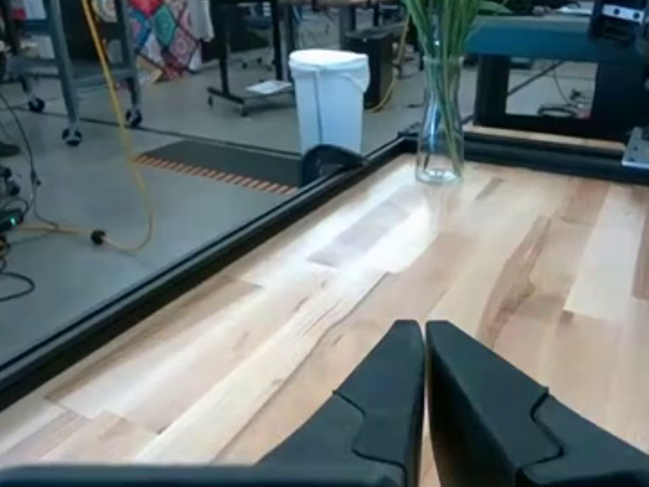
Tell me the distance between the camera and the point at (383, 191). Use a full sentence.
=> The picture puts the point at (383, 191) at a depth of 651 mm.
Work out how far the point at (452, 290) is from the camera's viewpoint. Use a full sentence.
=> The camera is separated from the point at (452, 290) by 454 mm.
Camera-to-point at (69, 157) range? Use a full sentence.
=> Seen from the camera, the point at (69, 157) lies at a depth of 3605 mm.
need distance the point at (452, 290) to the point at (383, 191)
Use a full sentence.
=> The direct distance between the point at (452, 290) and the point at (383, 191) works out to 221 mm.
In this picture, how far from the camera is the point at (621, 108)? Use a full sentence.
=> The point at (621, 108) has a depth from the camera of 962 mm.
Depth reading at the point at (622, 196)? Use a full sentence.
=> The range from the camera to the point at (622, 196) is 621 mm.
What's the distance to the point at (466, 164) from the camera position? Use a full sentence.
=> The picture puts the point at (466, 164) at a depth of 734 mm.
